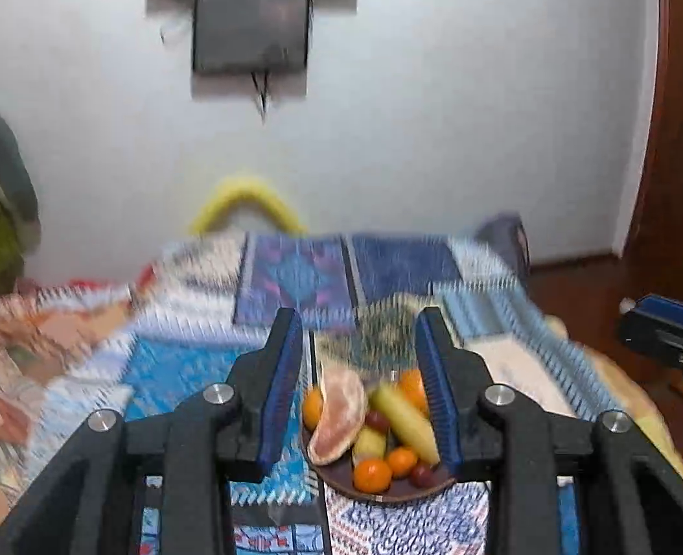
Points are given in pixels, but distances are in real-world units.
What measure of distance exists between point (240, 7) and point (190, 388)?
45.83 inches

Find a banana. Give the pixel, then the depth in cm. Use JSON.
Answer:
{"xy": [403, 415], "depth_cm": 40.1}

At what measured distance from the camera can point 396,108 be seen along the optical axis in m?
1.389

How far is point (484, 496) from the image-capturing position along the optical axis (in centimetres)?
35.3

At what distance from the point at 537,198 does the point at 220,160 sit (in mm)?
1440

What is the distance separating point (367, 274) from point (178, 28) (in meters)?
1.086

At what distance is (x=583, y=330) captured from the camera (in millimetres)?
1547

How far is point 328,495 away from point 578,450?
0.356m

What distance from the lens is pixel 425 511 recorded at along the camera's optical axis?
13.85 inches

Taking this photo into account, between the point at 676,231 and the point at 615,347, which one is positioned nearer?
the point at 615,347

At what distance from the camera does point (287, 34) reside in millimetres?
1121

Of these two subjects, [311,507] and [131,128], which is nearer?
[311,507]

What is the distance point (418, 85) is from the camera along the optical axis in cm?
136.2

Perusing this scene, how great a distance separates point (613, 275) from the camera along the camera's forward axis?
6.419 ft

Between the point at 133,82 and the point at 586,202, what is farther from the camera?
the point at 586,202

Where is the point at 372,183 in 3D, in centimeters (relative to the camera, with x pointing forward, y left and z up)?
(152.0, -11.9, 36.6)

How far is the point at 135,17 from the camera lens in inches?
40.44

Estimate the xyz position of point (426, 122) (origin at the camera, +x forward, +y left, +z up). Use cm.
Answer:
(144.1, -33.1, 59.6)
